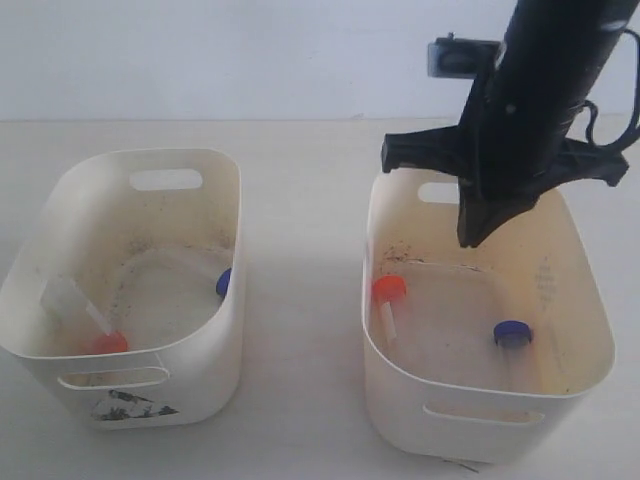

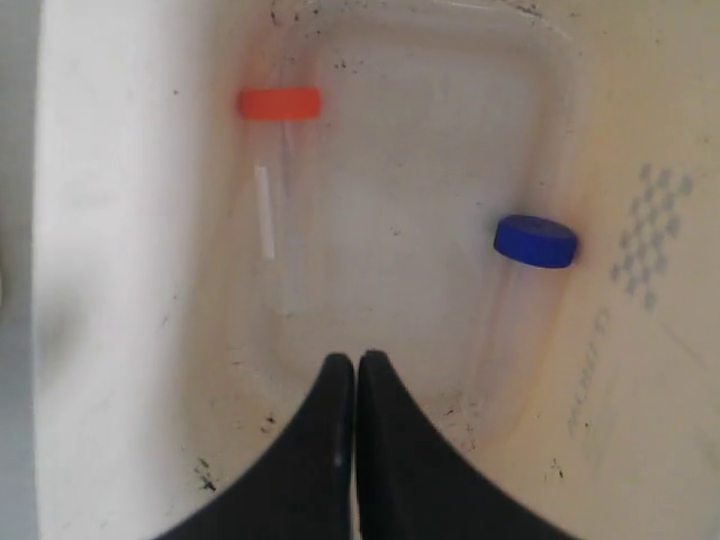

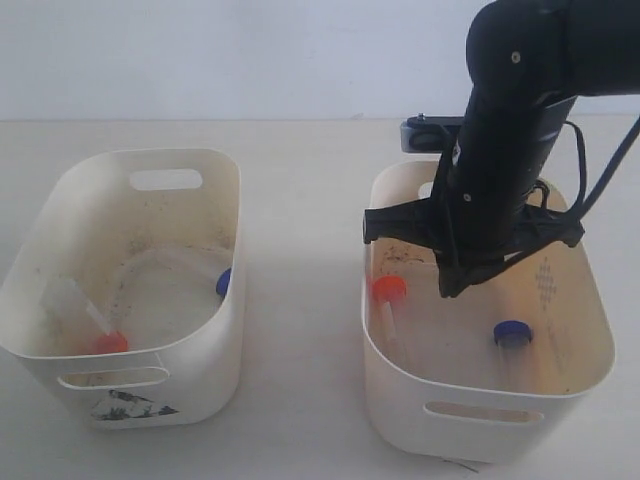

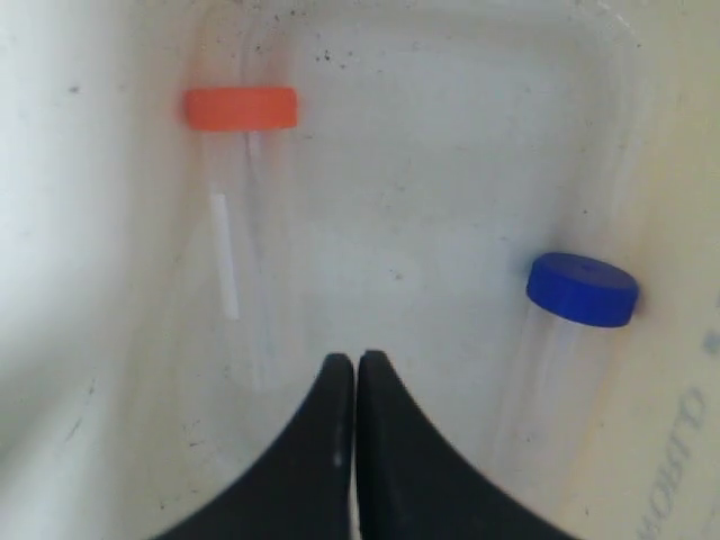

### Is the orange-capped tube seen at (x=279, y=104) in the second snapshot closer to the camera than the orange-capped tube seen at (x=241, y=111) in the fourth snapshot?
no

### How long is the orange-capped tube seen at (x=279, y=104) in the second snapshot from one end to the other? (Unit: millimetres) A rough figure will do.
around 37 mm

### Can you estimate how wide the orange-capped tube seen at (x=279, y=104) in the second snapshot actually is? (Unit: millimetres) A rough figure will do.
around 14 mm

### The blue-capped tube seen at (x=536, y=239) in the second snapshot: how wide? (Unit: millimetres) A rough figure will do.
around 32 mm

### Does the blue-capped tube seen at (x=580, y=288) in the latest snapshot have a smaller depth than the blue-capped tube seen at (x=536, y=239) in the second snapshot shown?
yes

